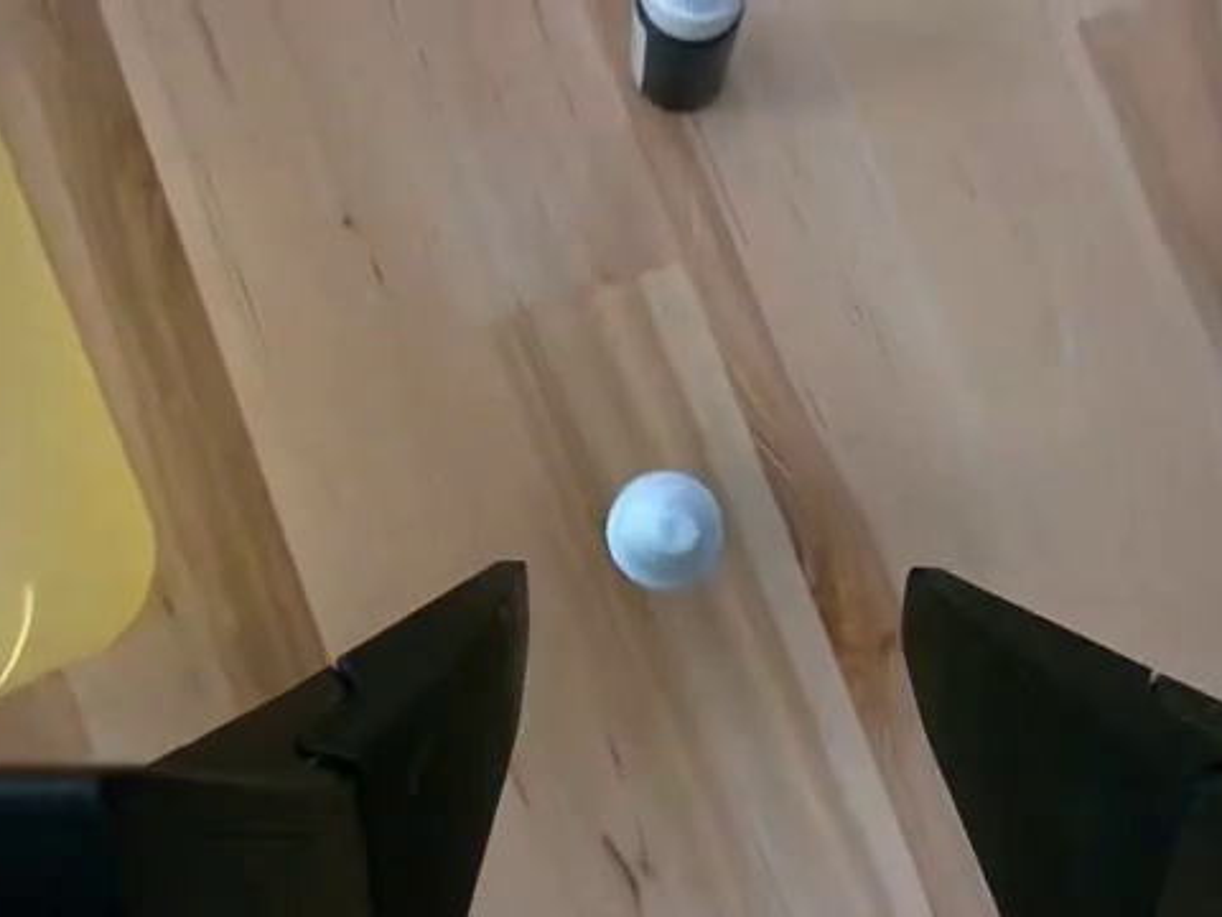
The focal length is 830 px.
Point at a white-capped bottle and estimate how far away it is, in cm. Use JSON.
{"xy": [663, 528], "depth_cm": 11.2}
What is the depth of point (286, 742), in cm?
6.1
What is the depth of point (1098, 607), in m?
0.159
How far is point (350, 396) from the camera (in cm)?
15.2
